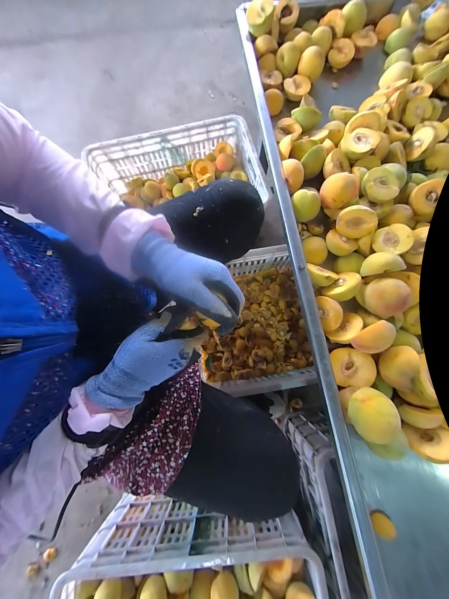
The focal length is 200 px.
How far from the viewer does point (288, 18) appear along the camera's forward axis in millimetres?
494

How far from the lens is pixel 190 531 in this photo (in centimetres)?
49.2

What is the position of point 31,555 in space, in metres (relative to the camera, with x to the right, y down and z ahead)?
(-0.622, 0.825, 0.655)

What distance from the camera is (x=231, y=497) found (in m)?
0.286

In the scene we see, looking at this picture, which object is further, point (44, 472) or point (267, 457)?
point (267, 457)

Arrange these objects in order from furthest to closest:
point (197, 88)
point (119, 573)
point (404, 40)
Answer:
point (197, 88) > point (404, 40) > point (119, 573)

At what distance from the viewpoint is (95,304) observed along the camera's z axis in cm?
26.7

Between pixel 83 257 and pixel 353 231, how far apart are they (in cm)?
42.7

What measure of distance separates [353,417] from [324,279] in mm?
206

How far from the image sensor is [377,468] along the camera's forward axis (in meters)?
0.334

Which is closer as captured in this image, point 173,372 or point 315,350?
point 173,372

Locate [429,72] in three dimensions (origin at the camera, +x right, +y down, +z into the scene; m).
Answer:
(0.456, -0.505, 0.452)

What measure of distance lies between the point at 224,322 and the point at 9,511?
0.944ft

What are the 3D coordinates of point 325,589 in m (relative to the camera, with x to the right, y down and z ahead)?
(0.192, 0.552, 0.387)

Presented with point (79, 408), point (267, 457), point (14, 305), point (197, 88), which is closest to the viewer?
point (14, 305)

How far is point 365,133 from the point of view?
385mm

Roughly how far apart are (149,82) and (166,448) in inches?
62.56

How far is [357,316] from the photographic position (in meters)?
0.333

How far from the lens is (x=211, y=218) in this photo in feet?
1.155

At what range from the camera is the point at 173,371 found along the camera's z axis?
0.822 feet

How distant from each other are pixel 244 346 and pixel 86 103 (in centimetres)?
154.9

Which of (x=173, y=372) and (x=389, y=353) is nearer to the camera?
(x=173, y=372)

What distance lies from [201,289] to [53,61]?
1.879m
